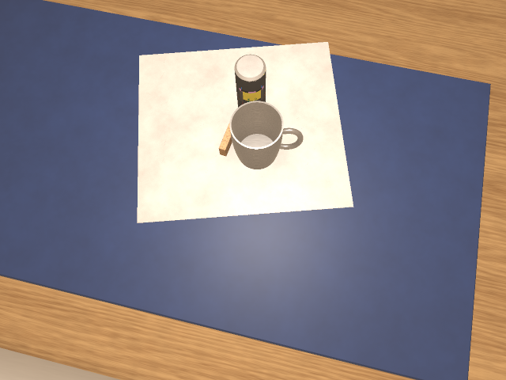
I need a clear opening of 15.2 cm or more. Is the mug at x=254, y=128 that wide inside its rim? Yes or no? no
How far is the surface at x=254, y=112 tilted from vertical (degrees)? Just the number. 2
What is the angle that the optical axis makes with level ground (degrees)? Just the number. 70
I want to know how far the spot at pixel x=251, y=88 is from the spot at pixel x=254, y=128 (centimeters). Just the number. 9.4
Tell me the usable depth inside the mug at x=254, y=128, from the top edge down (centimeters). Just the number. 10.2
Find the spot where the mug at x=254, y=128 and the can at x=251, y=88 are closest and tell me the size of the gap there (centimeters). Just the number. 2.3
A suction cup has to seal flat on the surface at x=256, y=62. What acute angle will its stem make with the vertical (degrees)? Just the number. 1
